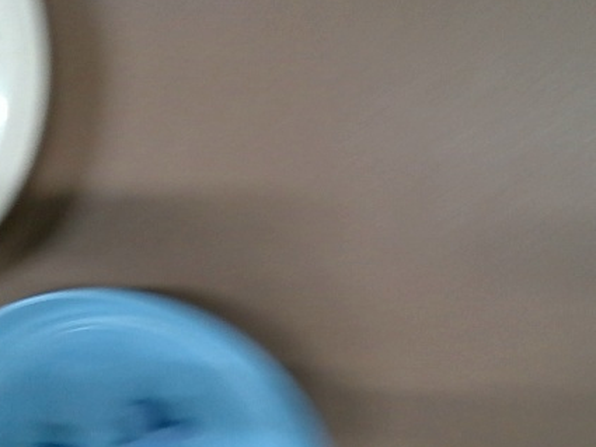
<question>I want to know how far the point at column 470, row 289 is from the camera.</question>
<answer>It's about 24 cm away.</answer>
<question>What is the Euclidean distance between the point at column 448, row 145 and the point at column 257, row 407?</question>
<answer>They're about 14 cm apart.</answer>
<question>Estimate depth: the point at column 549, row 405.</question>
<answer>The camera is 24 cm from the point at column 549, row 405.</answer>
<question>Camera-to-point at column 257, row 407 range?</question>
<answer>Roughly 23 cm.</answer>
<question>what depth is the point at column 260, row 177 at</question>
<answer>23 cm from the camera.</answer>
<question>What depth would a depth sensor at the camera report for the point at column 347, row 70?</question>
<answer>The depth is 23 cm.</answer>
